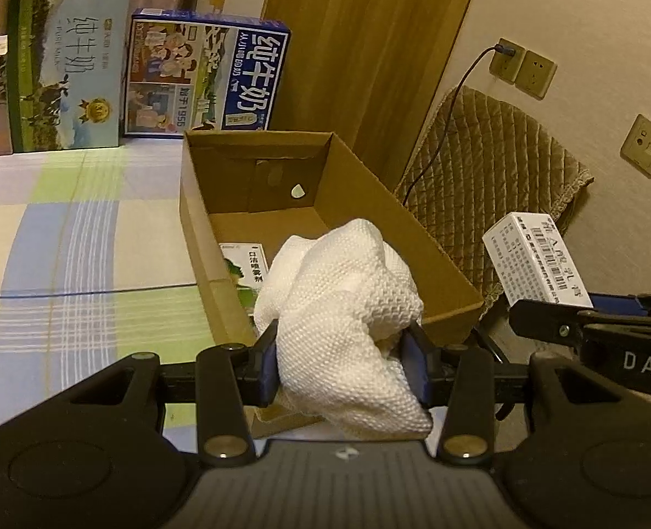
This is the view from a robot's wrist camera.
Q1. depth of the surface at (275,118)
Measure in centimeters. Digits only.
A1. 85.1

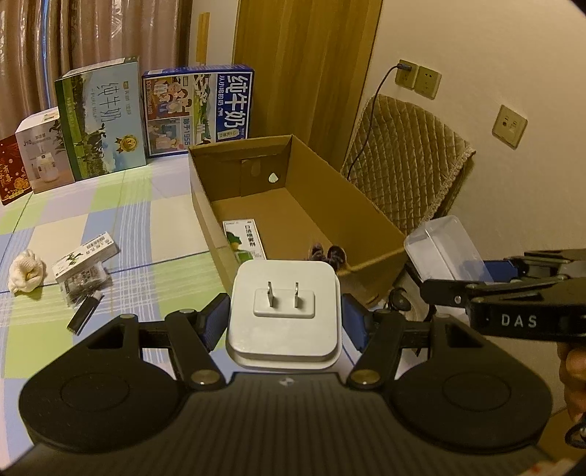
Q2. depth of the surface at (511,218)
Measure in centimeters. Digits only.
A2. 54.5

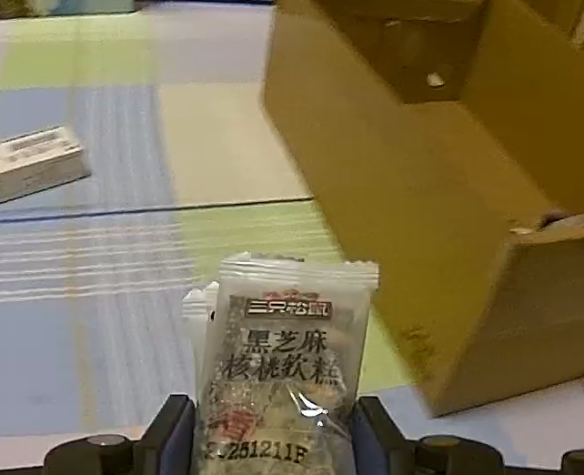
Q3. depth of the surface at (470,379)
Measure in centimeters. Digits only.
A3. 35.0

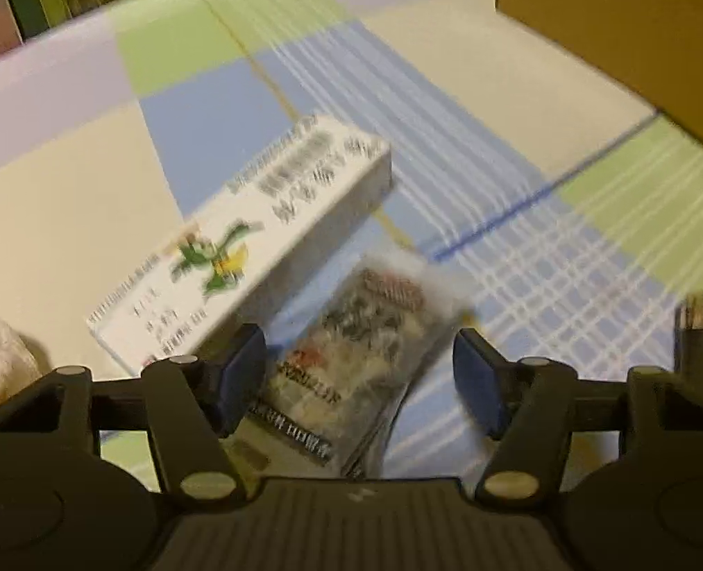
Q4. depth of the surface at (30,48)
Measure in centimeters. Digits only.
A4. 30.7

